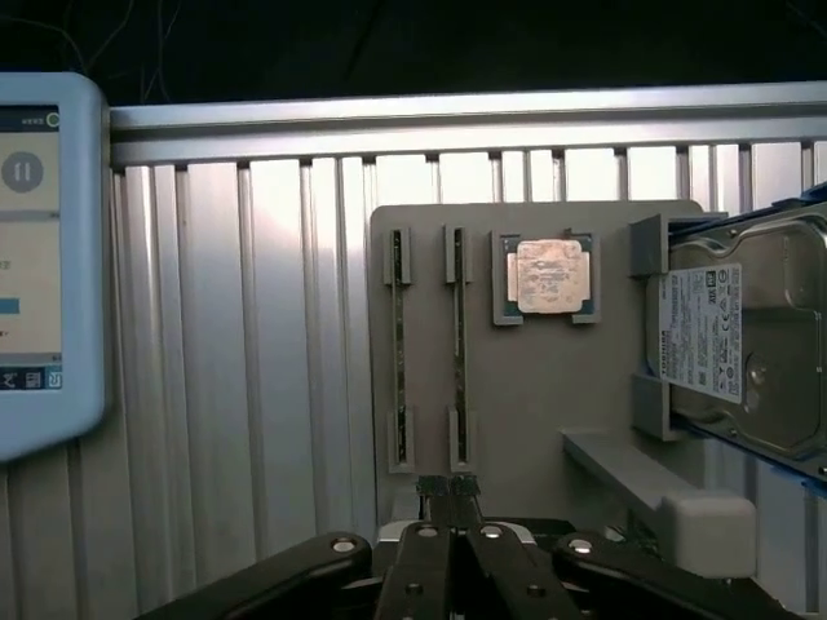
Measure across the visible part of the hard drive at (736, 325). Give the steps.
Real size ~ 10.4 cm
Endpoints: (736, 217), (736, 446)
Apparent size = 446 - 217 = 229 px
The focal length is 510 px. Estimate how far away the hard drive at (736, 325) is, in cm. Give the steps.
Distance from the camera = focal length * real size / apparent size = 510 * 10.4 / 229 = 23.2 cm
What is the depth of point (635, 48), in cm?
110.5
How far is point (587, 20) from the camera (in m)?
1.100
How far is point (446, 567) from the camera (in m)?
0.089
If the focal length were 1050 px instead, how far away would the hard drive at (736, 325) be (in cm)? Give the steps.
Distance from the camera = focal length * real size / apparent size = 1050 * 10.4 / 229 = 47.7 cm
